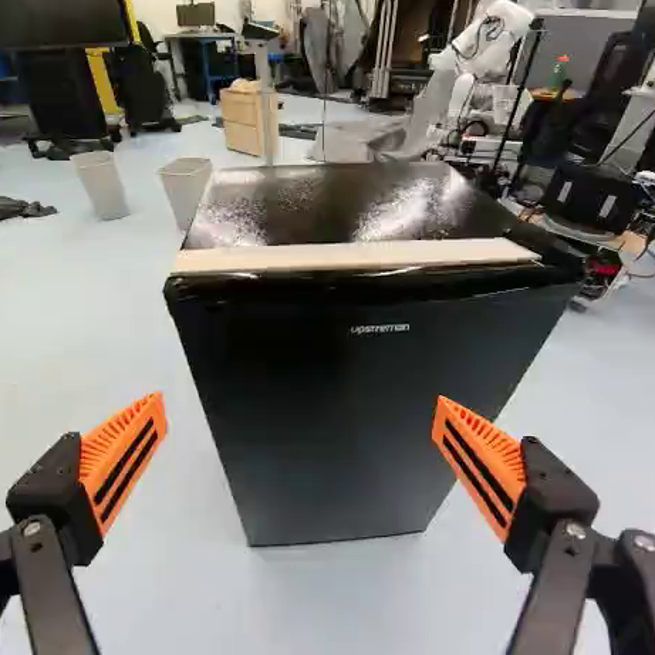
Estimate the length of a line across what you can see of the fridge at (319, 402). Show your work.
Real size ≈ 92.7 cm
Endpoints: (247, 542), (445, 163)
Size in the image = √((445 − 247)² + (542 − 163)²) = 428 px
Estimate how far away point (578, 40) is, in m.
2.109
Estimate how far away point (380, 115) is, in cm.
504.2
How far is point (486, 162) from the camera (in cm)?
207.2
